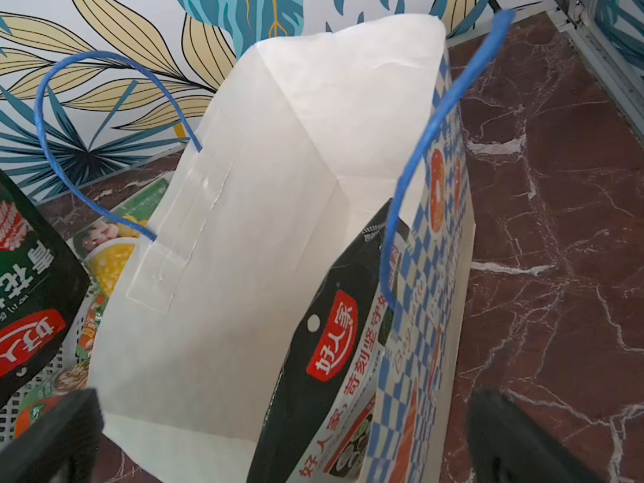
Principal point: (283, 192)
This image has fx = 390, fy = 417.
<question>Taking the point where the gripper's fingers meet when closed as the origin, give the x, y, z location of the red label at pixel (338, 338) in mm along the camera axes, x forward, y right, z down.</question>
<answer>(124, 32, 29)</answer>
